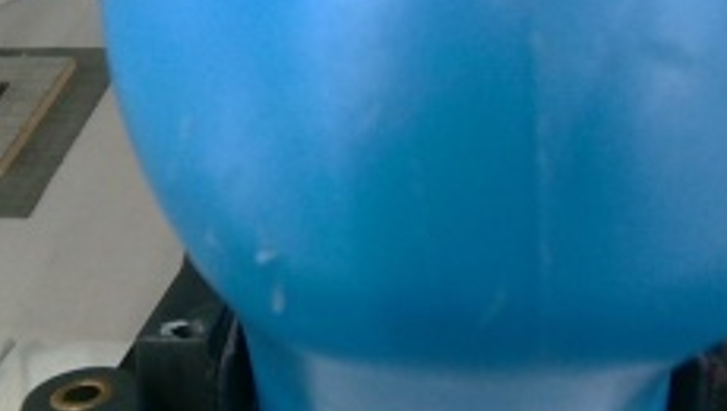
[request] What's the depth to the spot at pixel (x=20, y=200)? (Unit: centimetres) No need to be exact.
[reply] 142 cm
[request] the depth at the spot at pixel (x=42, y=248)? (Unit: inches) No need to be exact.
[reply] 52 in
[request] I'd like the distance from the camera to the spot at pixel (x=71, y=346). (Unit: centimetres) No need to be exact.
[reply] 47 cm
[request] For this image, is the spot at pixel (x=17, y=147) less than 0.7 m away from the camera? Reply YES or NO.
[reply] NO
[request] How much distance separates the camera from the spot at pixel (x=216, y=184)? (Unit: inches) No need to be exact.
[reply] 2 in
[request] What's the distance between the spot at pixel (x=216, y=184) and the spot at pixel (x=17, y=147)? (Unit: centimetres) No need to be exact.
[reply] 167 cm
